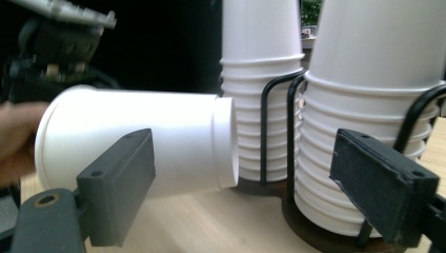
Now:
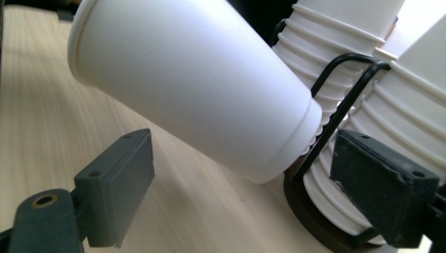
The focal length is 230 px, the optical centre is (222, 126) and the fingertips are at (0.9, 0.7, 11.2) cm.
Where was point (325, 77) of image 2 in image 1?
[265, 104]
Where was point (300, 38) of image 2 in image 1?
[235, 84]
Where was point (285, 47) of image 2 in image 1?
[229, 95]
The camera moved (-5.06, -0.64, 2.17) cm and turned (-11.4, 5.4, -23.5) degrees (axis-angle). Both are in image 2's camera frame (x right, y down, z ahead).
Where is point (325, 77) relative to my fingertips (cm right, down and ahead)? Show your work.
Match in image 1: (265, 104)
Lens distortion: small
Without the rotation = (265, 104) rotated by (11.4, -5.4, 23.5) degrees = (259, 74)
Shift in x = 259 − 325 = -66 px
Pixels from centre = 259 − 222 = 37 px
Depth = (focal length × move right − pixels from centre × move ahead) ÷ shift = (230 × (-5.06) − 37 × 2.17) ÷ (-66) = (-1163.8 − 80.29) ÷ (-66) = -1244.09 ÷ (-66) = 18.8 cm
Right of the camera = (x − centre x) × depth ÷ focal length = (325 − 222) × 18.8 ÷ 230 = 8.4 cm
Down from the camera = (y − centre y) × depth ÷ focal length = (77 − 126) × 18.8 ÷ 230 = -4.0 cm
From the fingertips = (right, down, depth) − fingertips = (8.4, -4.0, 18.8) − (0.9, 0.7, 11.2) = (7.5, -4.7, 7.6) cm
Between the fingers? no
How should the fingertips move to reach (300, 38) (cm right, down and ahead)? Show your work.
Match in image 1: (235, 84)
Lens distortion: small
Without the rotation = (235, 84) rotated by (11.4, -5.4, 23.5) degrees = (240, 41)
Shift in x = 240 − 300 = -60 px
Pixels from centre = 240 − 222 = 18 px
Depth = (focal length × move right − pixels from centre × move ahead) ÷ shift = (230 × (-5.06) − 18 × 2.17) ÷ (-60) = (-1163.8 − 39.06) ÷ (-60) = -1202.86 ÷ (-60) = 20.0 cm
Right of the camera = (x − centre x) × depth ÷ focal length = (300 − 222) × 20.0 ÷ 230 = 6.8 cm
Down from the camera = (y − centre y) × depth ÷ focal length = (38 − 126) × 20.0 ÷ 230 = -7.7 cm
From the fingertips = (right, down, depth) − fingertips = (6.8, -7.7, 20.0) − (0.9, 0.7, 11.2) = (5.9, -8.4, 8.8) cm
Between the fingers? no
